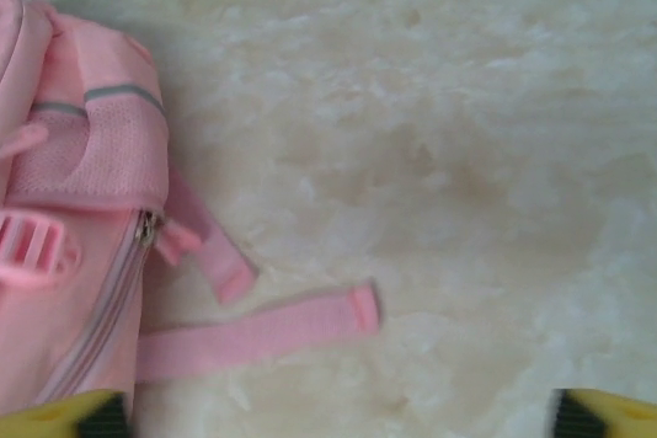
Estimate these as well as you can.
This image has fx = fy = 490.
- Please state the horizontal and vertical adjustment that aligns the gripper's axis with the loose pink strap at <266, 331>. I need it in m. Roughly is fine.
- 0.04m left; 0.10m down
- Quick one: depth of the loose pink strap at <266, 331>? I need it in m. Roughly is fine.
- about 0.28m
